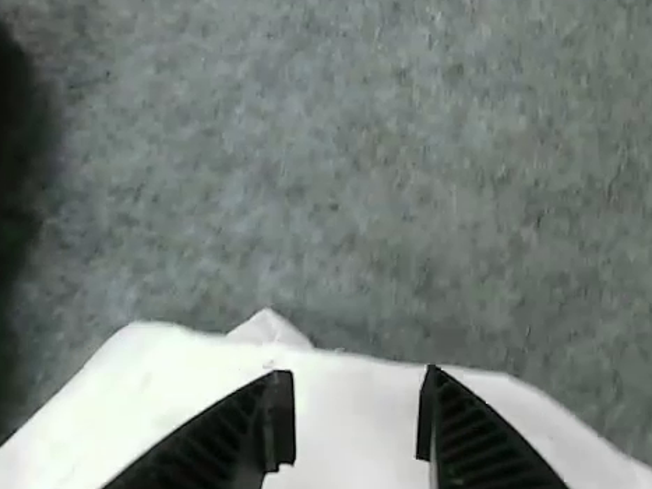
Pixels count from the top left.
The camera sees the white shirt at pixel x=162, y=377 at a depth of 18.3 cm.
The Euclidean distance from the spot at pixel x=595, y=105 to the white shirt at pixel x=162, y=377 measures 15.8 cm.
Along the camera's viewing axis, the spot at pixel x=53, y=449 is 17.7 cm out.
The camera depth at the spot at pixel x=32, y=384 is 18.0 cm.
The spot at pixel x=531, y=384 has a depth from the camera of 20.3 cm.
Between the spot at pixel x=109, y=432 and the spot at pixel x=595, y=105, the more distant from the lens is the spot at pixel x=595, y=105.
Straight-line distance, the spot at pixel x=53, y=449 to the spot at pixel x=531, y=384: 14.6 cm.
The distance of the spot at pixel x=291, y=329 from the spot at pixel x=32, y=384 is about 7.6 cm.
